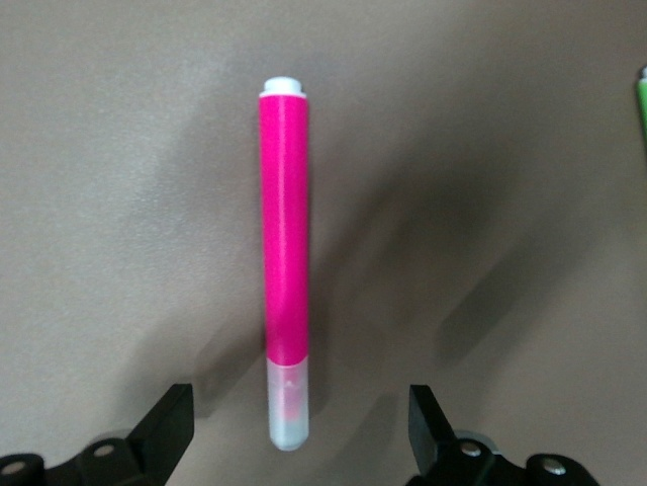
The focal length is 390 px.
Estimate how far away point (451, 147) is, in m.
0.148
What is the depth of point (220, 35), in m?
0.129
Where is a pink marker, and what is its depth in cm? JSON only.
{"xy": [281, 101], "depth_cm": 12.4}
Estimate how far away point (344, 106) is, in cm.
13.9
